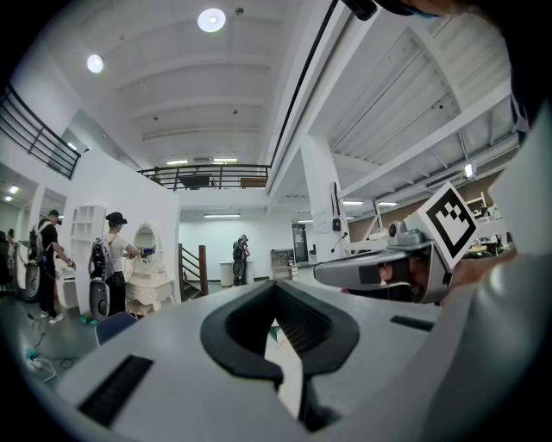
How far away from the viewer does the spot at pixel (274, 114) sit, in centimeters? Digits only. 331.4
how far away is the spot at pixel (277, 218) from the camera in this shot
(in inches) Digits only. 197.3
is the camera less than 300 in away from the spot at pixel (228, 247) yes
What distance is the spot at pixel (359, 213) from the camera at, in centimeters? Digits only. 547.1
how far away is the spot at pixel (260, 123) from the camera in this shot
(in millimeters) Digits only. 4700
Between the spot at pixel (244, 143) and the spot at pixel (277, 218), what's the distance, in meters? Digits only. 3.997
